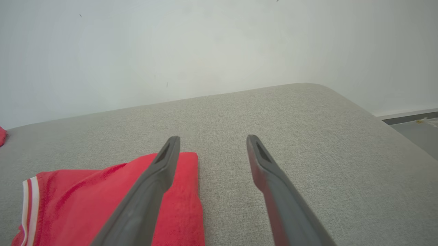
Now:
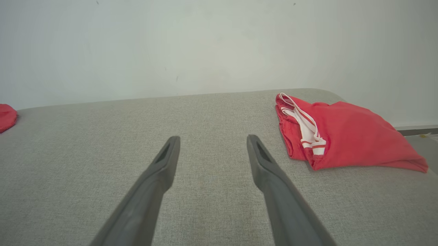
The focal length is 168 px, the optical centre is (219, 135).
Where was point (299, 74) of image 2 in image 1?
[288, 70]
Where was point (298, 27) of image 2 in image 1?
[283, 23]
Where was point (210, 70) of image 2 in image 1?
[199, 73]
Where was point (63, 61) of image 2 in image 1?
[50, 76]
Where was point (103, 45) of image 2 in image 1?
[89, 57]
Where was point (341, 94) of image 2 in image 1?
[332, 87]
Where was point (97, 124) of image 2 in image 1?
[85, 137]
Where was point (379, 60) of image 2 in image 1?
[367, 50]
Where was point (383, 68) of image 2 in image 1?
[372, 57]
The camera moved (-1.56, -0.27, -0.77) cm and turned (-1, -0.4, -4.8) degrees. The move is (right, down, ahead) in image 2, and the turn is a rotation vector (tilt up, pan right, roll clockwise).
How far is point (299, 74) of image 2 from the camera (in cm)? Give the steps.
Same point in image 1: (288, 70)
Lens distortion: small
With the camera's turn undone = (288, 70) rotated by (1, 0.4, 4.8) degrees = (295, 73)
Shift in x = 295 - 299 = -4 px, too small to triangulate
Depth by eye ≈ 59.2 cm
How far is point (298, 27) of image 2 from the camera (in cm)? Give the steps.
Same point in image 1: (283, 23)
Lens distortion: small
With the camera's turn undone = (283, 23) rotated by (1, 0.4, 4.8) degrees = (295, 24)
Shift in x = 295 - 298 = -3 px, too small to triangulate
Depth by eye ≈ 50.5 cm
